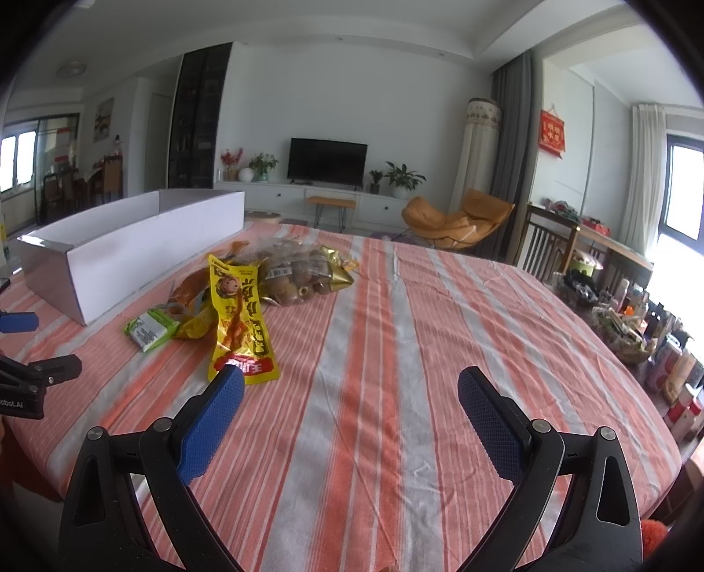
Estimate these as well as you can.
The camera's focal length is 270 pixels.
I want to know how far the spot at (533,241) is from the camera. 69.7 in
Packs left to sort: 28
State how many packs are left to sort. 28 packs
Tell which is farther away: the long white open box near (128,247) or the spot at (305,414). the long white open box near (128,247)
What distance is the small green-white pack near (150,328) from the camera at? 8.2 in
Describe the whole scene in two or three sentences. A table covered with a pink, red and white striped cloth holds a small pile of packaged food next to an open white box. Two dark gripper fingers with blue pads reach in from the bottom of the view. Behind the table is a living room with a television, potted plants and a tan lounge chair.
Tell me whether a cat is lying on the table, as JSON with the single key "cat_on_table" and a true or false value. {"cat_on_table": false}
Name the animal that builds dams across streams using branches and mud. The beaver
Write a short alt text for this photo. A robot gripper faces a striped table holding packaged snacks and a white box in a living room.
